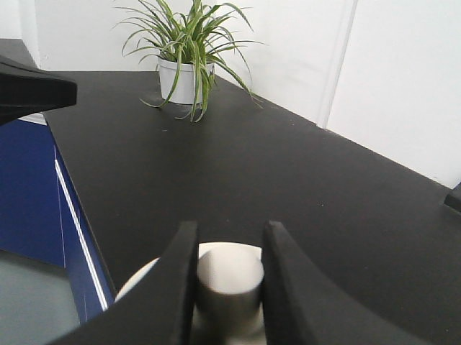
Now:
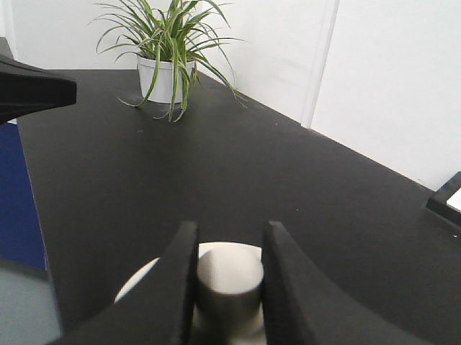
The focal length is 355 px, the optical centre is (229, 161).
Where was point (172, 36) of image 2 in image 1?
[193, 39]
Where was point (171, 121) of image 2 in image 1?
[193, 121]
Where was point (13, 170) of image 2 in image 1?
[38, 168]
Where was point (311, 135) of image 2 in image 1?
[327, 135]
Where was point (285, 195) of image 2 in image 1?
[307, 192]
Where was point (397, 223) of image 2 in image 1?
[417, 219]
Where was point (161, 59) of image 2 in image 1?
[182, 61]
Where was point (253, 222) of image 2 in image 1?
[278, 216]
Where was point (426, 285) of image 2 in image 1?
[447, 276]
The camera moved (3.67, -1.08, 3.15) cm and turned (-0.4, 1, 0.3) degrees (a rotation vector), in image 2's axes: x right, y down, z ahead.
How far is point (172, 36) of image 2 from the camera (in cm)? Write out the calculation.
Match in image 1: (193, 39)
Lens distortion: small
With the camera's turn undone = (193, 39) rotated by (0.4, -1, -0.3) degrees = (186, 36)
Parallax in x = 186 - 172 = 14 px
Pixels from centre = 186 - 229 = -43 px
Depth = (focal length * move right - pixels from centre * move ahead) / parallax = (355 * 3.67 - (-43) * 3.15) / 14 = (1302.85 - (-135.45)) / 14 = 1438.3 / 14 = 102.7 cm
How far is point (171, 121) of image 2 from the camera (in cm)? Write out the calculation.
Match in image 1: (193, 121)
Lens distortion: small
With the camera's turn undone = (193, 121) rotated by (0.4, -1, -0.3) degrees = (186, 119)
Parallax in x = 186 - 171 = 15 px
Pixels from centre = 186 - 229 = -43 px
Depth = (focal length * move right - pixels from centre * move ahead) / parallax = (355 * 3.67 - (-43) * 3.15) / 15 = (1302.85 - (-135.45)) / 15 = 1438.3 / 15 = 95.9 cm
